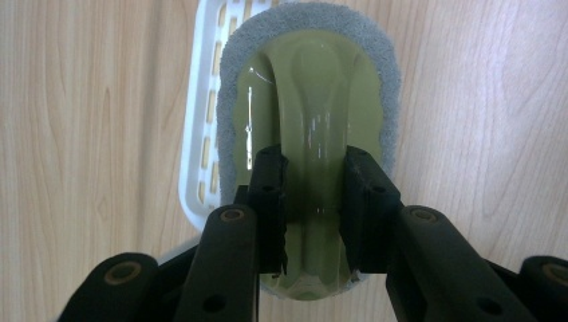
3D distance between the white slotted plastic tray seen at <201, 134> and point <441, 243> - 6.6 inches
direct distance point <444, 51>–point <279, 258> - 6.0 inches
the white slotted plastic tray seen at <201, 134> depth from viewpoint - 7.9 inches
point <279, 258> camera distance - 3.2 inches
closer one (point <441, 243>, point <468, 230>) - point <441, 243>
spatial distance point <468, 230> to point <169, 15> - 9.6 inches
point <166, 291> camera range - 2.5 inches
